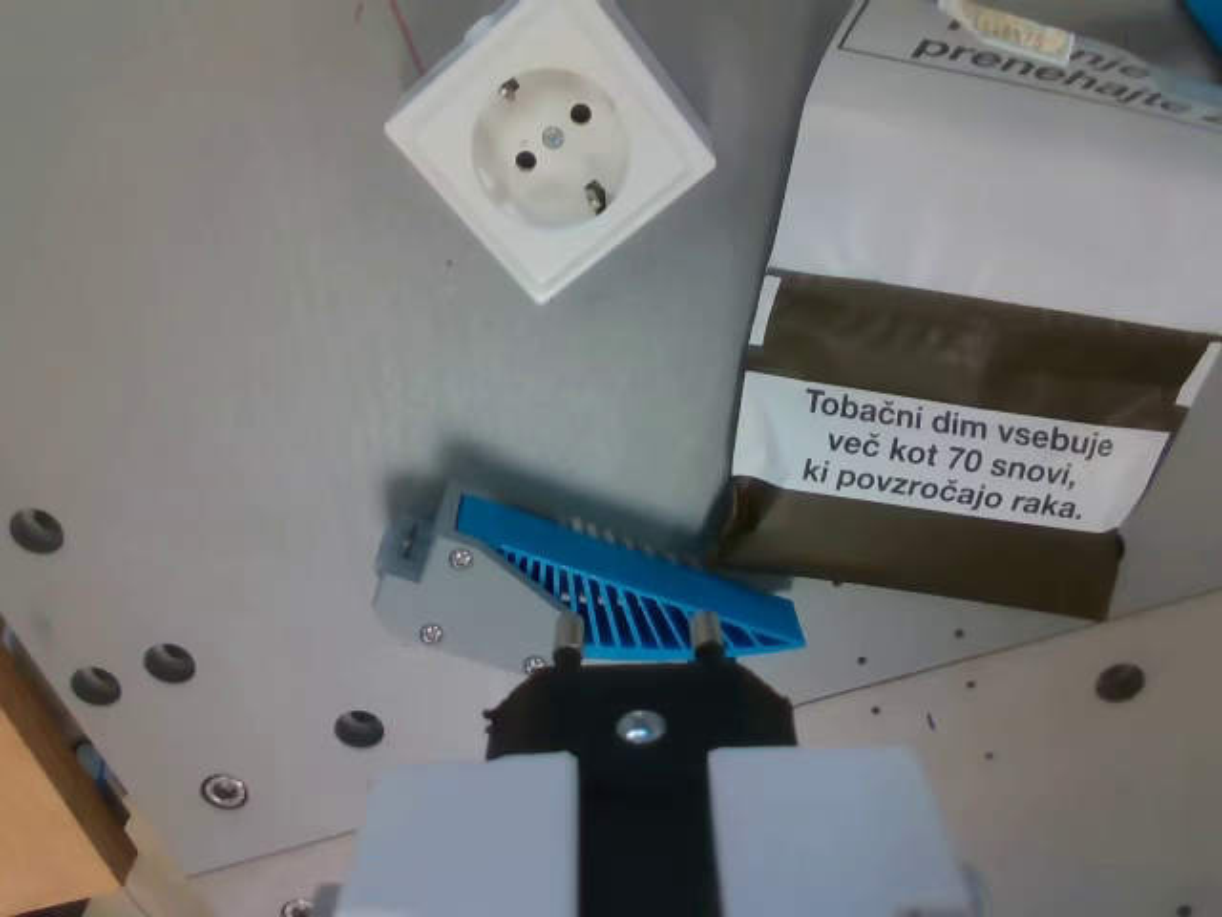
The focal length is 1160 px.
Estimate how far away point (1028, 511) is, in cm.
38.7
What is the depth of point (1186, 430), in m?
0.391
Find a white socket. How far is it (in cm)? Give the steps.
Location: (548, 128)
Endpoints: (456, 209), (649, 52)
Apparent size = √((649 - 456)² + (209 - 52)²) = 249 px
Real size ≈ 6.2 cm
Distance from the camera = focal length · real size / apparent size = 1160 · 6.2 / 249 = 28.9 cm
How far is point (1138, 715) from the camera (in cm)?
45.2
